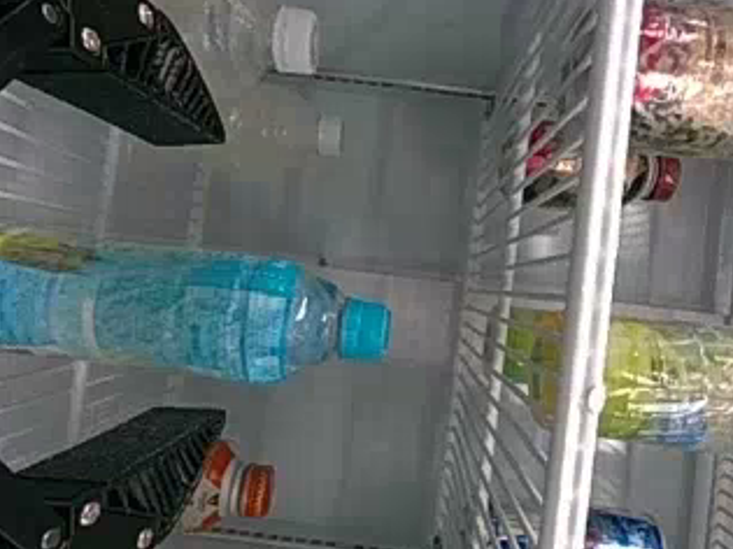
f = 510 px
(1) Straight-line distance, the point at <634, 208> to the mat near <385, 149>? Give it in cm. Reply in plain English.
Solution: This photo doesn't show any mat.
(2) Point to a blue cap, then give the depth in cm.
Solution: <366, 329>, 25.1 centimeters
